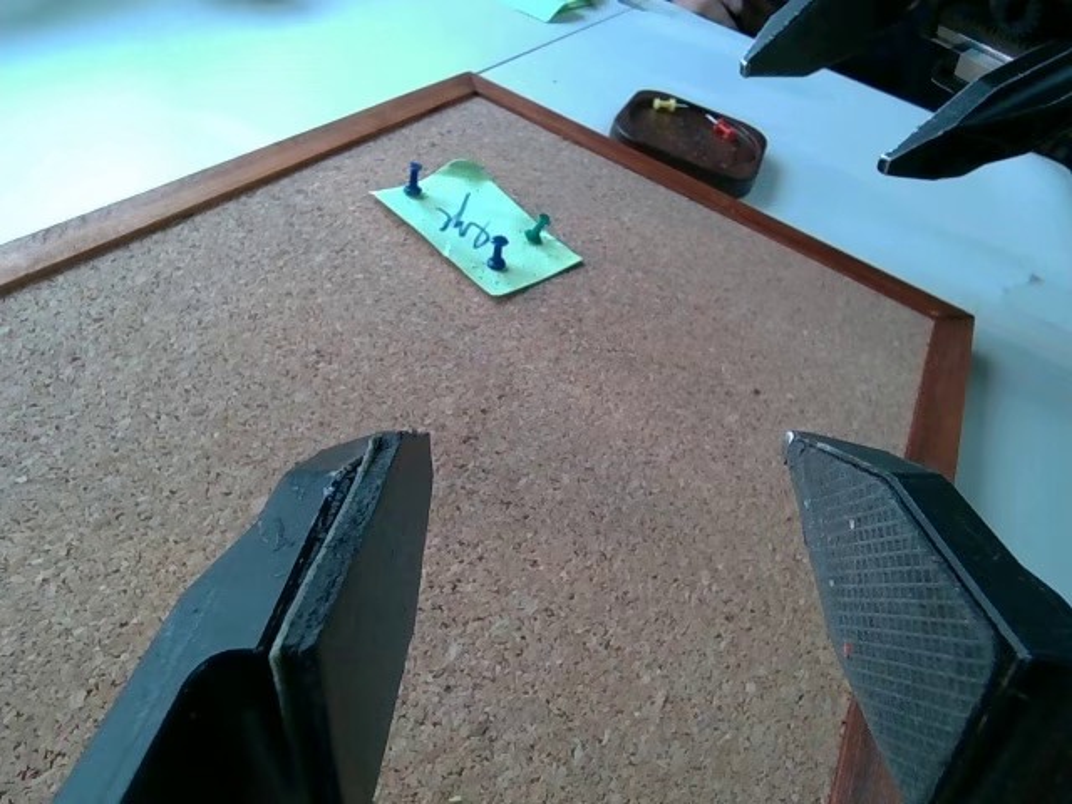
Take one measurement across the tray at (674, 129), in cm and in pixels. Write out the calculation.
Real size ≈ 9.2 cm
Edge pixels: (625, 105), (759, 170)
Apparent size = sqrt((759 - 625)^2 + (170 - 105)^2) = 149 px
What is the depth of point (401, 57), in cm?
41.0
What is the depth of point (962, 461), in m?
0.243
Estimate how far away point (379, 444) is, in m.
0.087
